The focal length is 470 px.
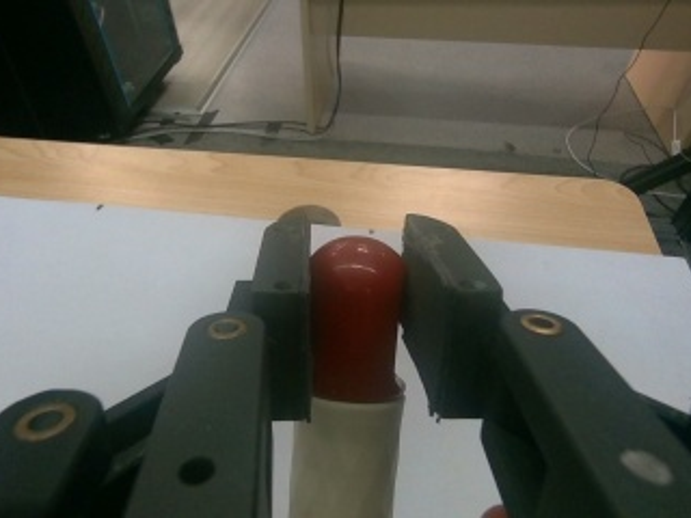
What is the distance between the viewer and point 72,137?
139.1 centimetres

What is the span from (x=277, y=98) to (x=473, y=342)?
6.024ft

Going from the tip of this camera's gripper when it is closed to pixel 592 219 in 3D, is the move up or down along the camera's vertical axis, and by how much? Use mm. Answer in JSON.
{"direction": "up", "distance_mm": 36}

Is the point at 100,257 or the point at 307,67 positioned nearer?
the point at 100,257

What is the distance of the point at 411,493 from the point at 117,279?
0.702 feet

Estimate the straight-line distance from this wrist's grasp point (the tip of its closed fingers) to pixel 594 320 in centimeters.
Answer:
21.4

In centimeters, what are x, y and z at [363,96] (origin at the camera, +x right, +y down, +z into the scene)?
(6.8, -62.2, 179.5)

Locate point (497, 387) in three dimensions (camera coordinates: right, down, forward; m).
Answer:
(0.024, 0.021, 0.077)

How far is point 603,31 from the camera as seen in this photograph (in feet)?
4.201

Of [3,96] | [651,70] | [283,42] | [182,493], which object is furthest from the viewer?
[283,42]

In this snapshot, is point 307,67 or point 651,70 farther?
point 651,70

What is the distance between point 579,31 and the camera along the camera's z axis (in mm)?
1286

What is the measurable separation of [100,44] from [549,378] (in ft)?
5.174

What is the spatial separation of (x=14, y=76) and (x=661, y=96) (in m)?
1.998

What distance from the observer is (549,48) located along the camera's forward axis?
2.053m

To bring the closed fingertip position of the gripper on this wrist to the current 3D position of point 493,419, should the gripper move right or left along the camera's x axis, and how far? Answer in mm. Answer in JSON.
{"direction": "right", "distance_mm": 21}

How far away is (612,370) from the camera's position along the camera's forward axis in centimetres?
6.5

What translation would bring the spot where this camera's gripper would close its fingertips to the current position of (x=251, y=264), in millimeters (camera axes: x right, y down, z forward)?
(-64, -3, 189)

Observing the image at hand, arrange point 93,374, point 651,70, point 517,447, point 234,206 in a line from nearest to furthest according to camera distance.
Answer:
point 517,447 < point 93,374 < point 234,206 < point 651,70

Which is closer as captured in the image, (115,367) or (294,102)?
(115,367)

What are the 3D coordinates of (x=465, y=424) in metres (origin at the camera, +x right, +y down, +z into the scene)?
(0.058, 0.081, 0.232)

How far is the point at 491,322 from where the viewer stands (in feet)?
0.253

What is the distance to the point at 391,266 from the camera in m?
0.096

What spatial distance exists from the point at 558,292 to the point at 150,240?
26.5cm

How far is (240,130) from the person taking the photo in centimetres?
163.6

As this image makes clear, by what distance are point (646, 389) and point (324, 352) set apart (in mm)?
223

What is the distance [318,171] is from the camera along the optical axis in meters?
0.400
